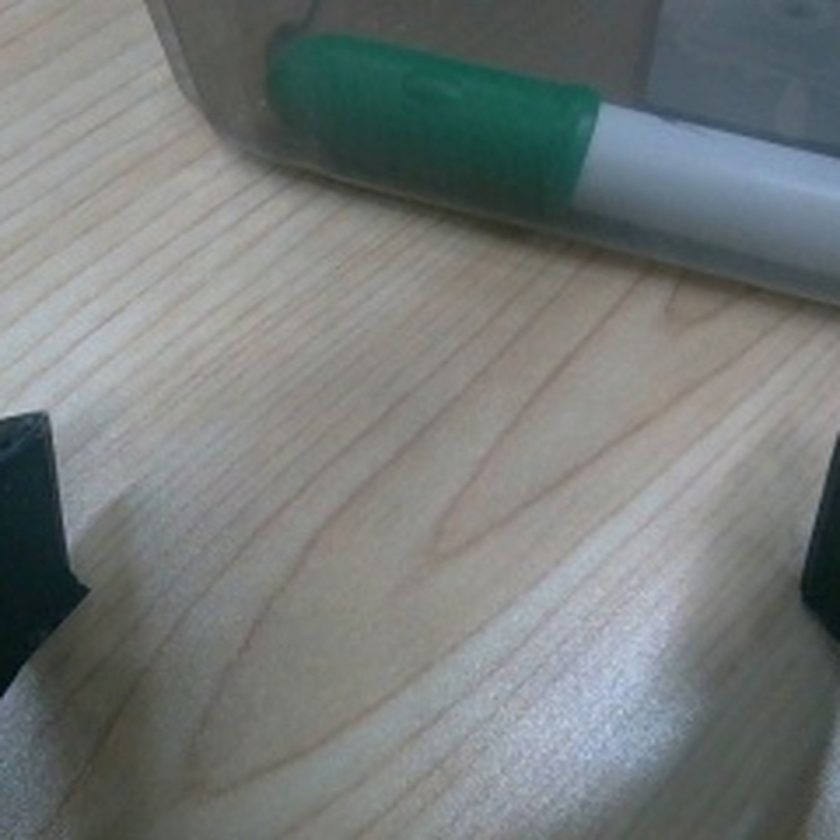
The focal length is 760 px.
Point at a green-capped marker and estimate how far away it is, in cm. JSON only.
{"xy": [470, 131], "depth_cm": 10.5}
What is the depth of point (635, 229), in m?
0.112
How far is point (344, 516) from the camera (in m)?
0.103
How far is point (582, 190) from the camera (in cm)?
10.8
